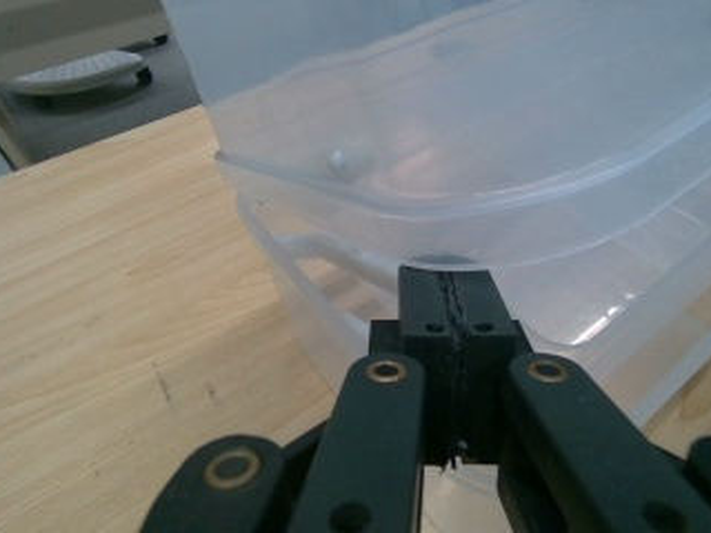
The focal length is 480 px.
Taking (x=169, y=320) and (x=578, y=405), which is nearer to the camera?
(x=578, y=405)

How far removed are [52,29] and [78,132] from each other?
1.573 ft

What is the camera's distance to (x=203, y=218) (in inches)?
14.57

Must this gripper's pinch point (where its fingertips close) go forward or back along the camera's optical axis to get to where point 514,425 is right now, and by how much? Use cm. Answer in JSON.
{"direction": "back", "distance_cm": 4.2}

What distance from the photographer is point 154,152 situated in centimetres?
43.6

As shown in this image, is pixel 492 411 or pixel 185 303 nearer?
pixel 492 411

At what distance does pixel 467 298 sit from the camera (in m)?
0.09

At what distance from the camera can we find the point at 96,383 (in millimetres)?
281

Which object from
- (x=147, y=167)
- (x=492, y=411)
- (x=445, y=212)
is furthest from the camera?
(x=147, y=167)

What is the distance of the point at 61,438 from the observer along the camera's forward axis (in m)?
0.26

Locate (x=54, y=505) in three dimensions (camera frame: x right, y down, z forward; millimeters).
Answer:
(-142, 113, 238)

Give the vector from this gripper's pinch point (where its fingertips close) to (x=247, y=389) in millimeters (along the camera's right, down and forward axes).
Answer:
(-77, 61, 158)

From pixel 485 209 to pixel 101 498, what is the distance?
23.5cm

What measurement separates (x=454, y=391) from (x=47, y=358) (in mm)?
292

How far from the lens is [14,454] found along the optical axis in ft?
0.84

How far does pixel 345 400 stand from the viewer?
0.07 m

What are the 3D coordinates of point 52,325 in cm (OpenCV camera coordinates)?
(-18.8, 3.7, 31.2)

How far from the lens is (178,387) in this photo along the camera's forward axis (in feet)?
0.90

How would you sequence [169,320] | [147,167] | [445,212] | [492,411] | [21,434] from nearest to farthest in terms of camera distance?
[492,411] < [445,212] < [21,434] < [169,320] < [147,167]

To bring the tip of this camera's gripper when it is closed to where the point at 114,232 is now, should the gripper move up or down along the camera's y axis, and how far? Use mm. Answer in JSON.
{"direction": "up", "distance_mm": 33}

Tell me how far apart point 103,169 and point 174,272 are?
6.02 inches

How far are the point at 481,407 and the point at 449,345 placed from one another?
0.01 metres

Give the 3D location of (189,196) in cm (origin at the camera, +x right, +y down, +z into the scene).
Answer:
(-13.0, -5.5, 39.0)

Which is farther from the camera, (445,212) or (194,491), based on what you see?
(445,212)

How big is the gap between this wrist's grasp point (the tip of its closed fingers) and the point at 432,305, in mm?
23

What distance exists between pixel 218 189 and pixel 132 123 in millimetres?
1447

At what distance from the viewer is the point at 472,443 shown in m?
0.08
